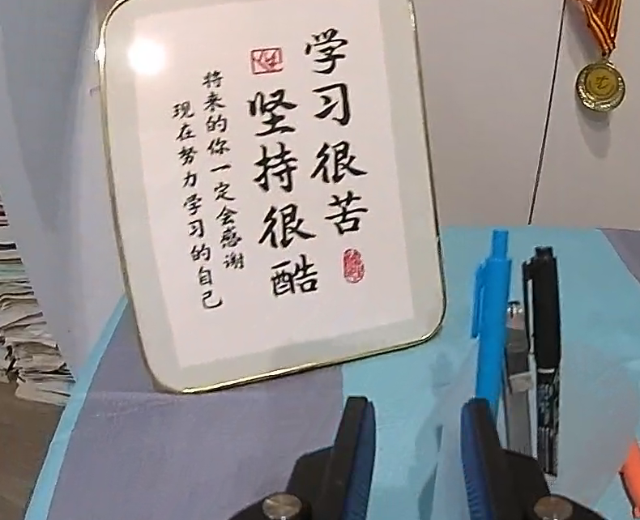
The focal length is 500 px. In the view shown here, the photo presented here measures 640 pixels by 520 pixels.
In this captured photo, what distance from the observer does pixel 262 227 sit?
0.286 m

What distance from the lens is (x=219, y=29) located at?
267 millimetres

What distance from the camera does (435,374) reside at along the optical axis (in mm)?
292

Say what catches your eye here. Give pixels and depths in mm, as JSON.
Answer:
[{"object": "black pen", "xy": [543, 343], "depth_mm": 174}, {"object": "framed calligraphy board", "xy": [275, 181], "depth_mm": 284}, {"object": "orange pen", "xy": [638, 477], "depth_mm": 200}, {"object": "blue pen", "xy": [490, 319], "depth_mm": 172}, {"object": "medal", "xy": [599, 84], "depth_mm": 509}, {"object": "translucent cup", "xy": [535, 432], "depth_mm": 177}]

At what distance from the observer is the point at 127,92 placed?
0.261 meters

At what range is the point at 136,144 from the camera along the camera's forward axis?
0.267m

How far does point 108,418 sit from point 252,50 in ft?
0.757

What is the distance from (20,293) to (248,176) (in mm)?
795

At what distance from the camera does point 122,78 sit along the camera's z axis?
260mm

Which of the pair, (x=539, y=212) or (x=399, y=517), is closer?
(x=399, y=517)

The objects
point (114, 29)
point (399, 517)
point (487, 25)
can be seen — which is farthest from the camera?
point (487, 25)

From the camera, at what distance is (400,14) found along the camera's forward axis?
284 mm

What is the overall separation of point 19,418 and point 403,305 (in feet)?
3.348

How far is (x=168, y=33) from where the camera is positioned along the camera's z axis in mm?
261

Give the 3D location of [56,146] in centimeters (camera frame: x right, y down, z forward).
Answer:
(-35.4, -14.9, 57.8)

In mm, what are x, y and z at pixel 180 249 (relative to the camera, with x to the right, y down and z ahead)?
(-81, -6, 278)

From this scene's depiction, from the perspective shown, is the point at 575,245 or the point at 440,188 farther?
the point at 440,188

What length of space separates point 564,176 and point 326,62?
1.476 ft
